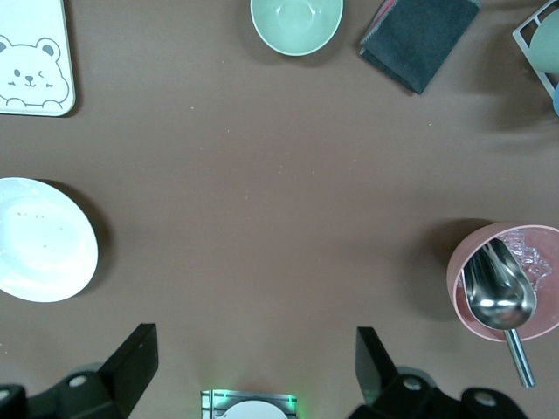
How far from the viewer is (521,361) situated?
1.700ft

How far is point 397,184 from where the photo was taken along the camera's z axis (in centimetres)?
55.9

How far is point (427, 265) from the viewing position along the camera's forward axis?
0.601m

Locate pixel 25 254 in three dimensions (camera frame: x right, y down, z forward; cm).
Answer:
(-45.8, 7.8, 59.9)

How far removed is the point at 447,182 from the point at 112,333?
0.678m

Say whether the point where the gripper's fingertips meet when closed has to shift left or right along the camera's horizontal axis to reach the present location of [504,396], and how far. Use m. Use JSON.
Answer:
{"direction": "right", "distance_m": 0.075}

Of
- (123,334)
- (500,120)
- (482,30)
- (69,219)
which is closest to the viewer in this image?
(482,30)

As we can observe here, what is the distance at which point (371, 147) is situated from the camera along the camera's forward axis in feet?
1.779

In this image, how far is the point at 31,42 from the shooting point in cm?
50.1

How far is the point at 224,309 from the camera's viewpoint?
634 mm

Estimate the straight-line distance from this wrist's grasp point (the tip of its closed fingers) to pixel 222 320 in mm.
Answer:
511

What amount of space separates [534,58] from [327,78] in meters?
0.292

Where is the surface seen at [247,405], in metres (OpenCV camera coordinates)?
(-0.068, 0.391, 0.674)

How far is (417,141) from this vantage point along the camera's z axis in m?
0.538

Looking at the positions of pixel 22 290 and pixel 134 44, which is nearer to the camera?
pixel 134 44

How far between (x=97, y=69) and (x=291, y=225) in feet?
1.283

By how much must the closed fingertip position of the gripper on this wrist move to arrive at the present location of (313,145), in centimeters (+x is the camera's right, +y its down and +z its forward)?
(6.1, -16.5, 37.9)

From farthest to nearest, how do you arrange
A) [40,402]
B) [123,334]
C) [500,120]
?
[123,334] > [500,120] > [40,402]

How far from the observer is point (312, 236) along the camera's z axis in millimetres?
588

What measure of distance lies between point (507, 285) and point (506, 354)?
21.1cm

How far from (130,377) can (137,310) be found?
0.574 meters

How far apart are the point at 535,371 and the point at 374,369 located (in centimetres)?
76.6

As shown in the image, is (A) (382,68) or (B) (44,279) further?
(B) (44,279)

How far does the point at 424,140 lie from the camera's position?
21.17 inches

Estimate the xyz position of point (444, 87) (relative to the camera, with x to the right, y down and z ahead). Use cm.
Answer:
(24.9, -18.9, 51.4)

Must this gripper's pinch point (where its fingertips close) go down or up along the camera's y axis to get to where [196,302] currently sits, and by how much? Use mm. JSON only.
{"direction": "down", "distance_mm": 112}

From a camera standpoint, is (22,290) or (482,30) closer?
(482,30)
